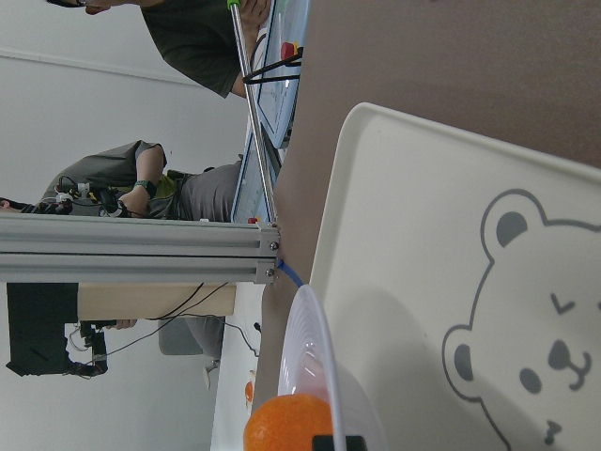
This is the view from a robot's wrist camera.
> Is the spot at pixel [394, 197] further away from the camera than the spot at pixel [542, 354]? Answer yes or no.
yes
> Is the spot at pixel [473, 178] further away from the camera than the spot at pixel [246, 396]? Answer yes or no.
no
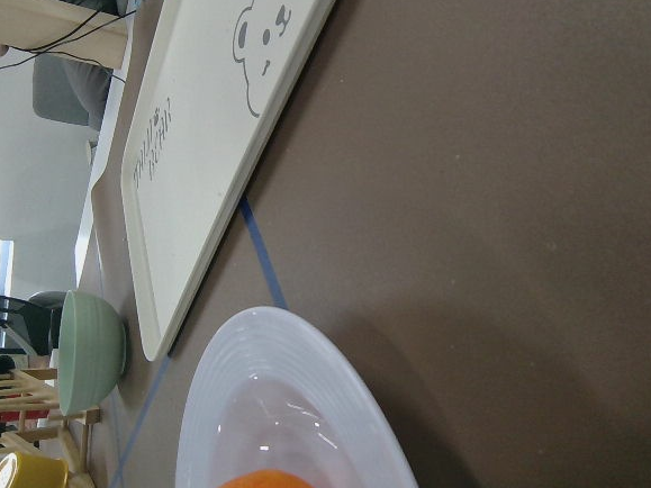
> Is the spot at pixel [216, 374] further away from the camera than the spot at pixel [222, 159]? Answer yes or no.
no
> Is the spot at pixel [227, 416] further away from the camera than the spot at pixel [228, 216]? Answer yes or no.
no
